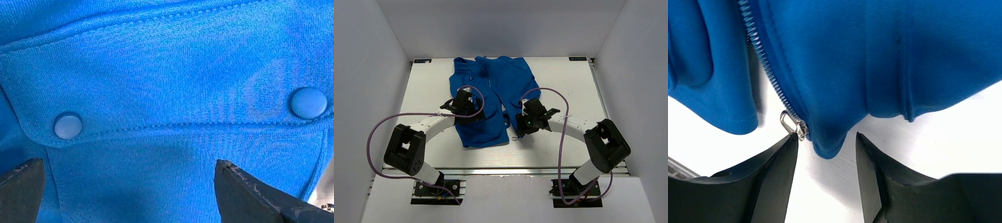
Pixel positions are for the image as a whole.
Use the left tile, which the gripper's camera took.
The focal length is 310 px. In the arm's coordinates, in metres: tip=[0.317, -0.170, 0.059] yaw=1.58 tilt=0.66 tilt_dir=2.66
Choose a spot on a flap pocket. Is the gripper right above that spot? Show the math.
Flap pocket: pixel (184, 57)
Where the gripper would land: (119, 150)
Gap right in the picture ≈ 0.026 m
Gap up in the picture ≈ 0.051 m
Picture right, in the arm's axes = (cos(yaw), sin(yaw)) = (cos(1.58), sin(1.58)) = (-0.009, 1.000)
Picture up, in the arm's axes = (-sin(yaw), cos(yaw)) = (-1.000, -0.009)
Move = gap right · picture right + gap up · picture up = 0.026 · (-0.009, 1.000) + 0.051 · (-1.000, -0.009) = (-0.051, 0.026) m
Goal = tip + move = (0.317, -0.170) + (-0.051, 0.026) = (0.266, -0.144) m
Length of the move = √((-0.051)² + 0.026²) = 0.057 m
Lined up (within 0.02 m)? 0.057 ≥ 0.02, so no
